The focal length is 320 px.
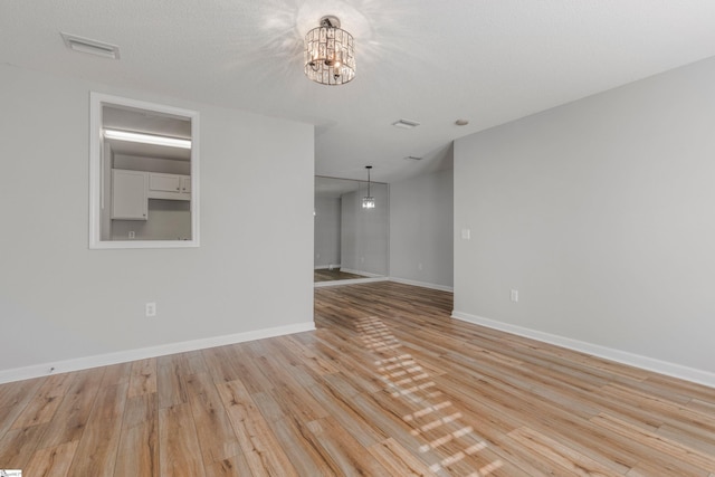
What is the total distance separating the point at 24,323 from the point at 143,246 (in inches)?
38.7

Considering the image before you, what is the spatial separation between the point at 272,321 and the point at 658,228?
3.73 metres

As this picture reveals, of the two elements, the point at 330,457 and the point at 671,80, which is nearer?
the point at 330,457

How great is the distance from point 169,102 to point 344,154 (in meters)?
2.70

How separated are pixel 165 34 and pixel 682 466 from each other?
380cm

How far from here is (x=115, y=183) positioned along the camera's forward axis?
4.24 meters

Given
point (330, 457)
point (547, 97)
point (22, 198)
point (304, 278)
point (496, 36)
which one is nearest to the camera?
point (330, 457)

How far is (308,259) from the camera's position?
3820mm

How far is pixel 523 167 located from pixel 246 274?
10.9 ft

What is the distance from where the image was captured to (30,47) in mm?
2223

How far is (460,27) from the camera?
2.02m

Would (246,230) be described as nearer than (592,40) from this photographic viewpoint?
No

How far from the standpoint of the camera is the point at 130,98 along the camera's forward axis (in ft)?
9.39

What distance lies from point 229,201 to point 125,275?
1.14 m

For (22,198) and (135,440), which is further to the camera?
(22,198)

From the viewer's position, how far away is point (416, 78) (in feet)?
8.79

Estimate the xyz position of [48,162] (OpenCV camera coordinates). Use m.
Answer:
(-2.53, -0.62, 2.58)

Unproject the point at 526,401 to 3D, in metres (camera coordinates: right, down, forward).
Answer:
(1.14, 1.10, 2.12)

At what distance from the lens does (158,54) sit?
2.31 m

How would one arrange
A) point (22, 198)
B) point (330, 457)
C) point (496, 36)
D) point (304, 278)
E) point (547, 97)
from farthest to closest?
point (304, 278)
point (547, 97)
point (22, 198)
point (496, 36)
point (330, 457)

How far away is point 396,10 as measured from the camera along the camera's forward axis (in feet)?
6.10

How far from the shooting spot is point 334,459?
5.13ft

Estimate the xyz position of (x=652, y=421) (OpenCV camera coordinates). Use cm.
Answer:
(178, 111, 190)
